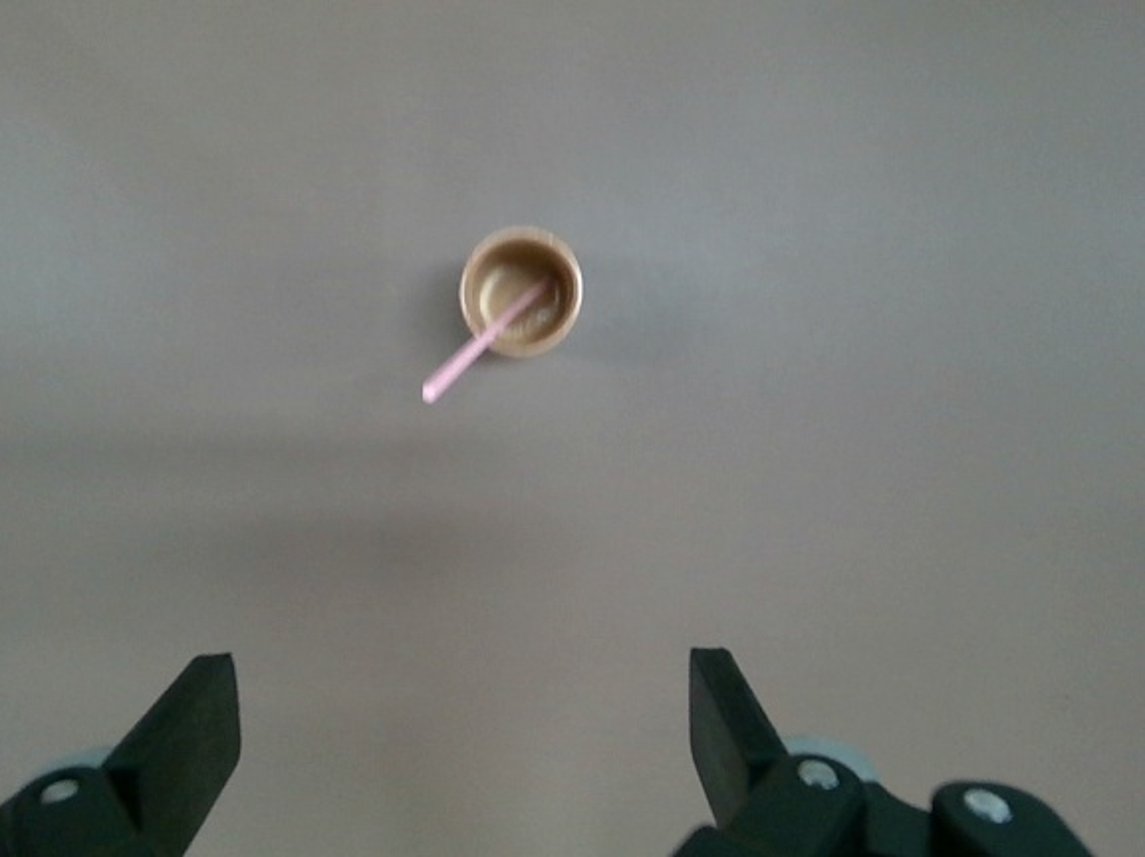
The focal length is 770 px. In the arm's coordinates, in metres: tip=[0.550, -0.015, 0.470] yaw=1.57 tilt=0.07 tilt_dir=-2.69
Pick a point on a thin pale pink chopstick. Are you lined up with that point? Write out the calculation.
Thin pale pink chopstick: pixel (477, 346)
Spot straight below the gripper: (514, 426)
Offset right in the picture: about -0.020 m
Offset up in the picture: about 0.066 m
Picture right, in the arm's axes = (cos(yaw), sin(yaw)) = (cos(1.57), sin(1.57)) = (0.001, 1.000)
Picture up, in the arm's axes = (-sin(yaw), cos(yaw)) = (-1.000, 0.001)
Move = offset right * picture right + offset up * picture up = -0.020 * (0.001, 1.000) + 0.066 * (-1.000, 0.001) = (-0.066, -0.020) m
Target = tip + move = (0.550, -0.015) + (-0.066, -0.020) = (0.484, -0.035) m
Distance to move = sqrt((-0.066)^2 + (-0.020)^2) = 0.069 m
Lined up (within 0.02 m)? 0.069 >= 0.02, so no
